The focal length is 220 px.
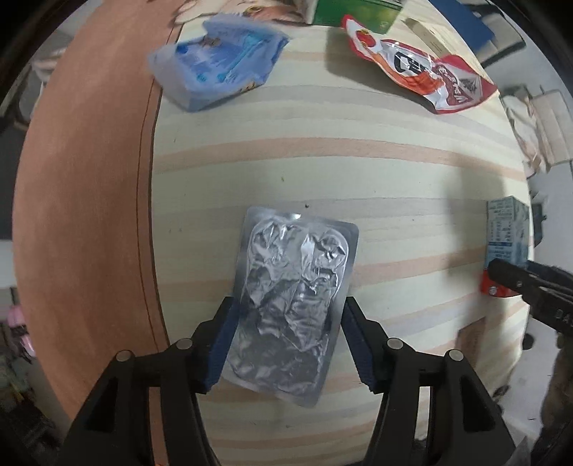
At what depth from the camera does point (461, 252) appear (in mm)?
141

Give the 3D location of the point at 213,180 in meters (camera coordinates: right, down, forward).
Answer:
(-0.045, -0.038, 0.123)

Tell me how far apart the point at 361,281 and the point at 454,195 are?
110 millimetres

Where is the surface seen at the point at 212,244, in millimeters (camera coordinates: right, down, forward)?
(-44, 1, 123)

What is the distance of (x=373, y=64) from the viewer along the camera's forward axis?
0.135 m

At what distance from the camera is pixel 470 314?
143 millimetres

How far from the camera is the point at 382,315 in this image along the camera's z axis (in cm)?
13.5

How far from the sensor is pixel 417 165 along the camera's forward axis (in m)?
0.137

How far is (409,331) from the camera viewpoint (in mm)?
137

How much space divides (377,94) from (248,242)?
150mm

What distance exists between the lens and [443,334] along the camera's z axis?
0.140m

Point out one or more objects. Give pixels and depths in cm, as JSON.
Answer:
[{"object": "striped table", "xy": [322, 161], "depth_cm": 13.1}, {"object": "blue plastic packet", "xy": [217, 75], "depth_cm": 10.3}, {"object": "crumpled silver foil blister pack", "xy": [294, 296], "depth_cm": 11.2}]

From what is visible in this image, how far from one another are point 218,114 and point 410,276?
0.171 meters

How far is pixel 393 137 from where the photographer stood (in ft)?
0.445

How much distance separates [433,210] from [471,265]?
0.221 feet
